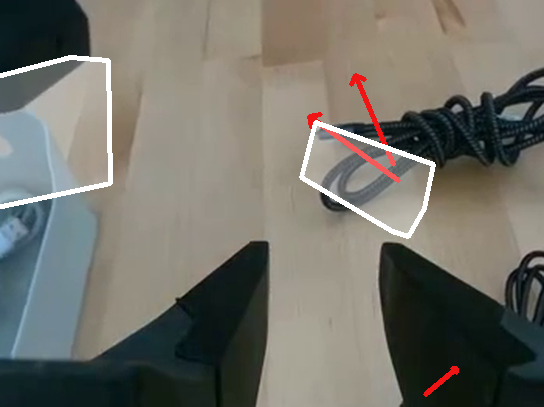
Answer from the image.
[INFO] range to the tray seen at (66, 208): 27.6 centimetres
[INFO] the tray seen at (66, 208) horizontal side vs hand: left
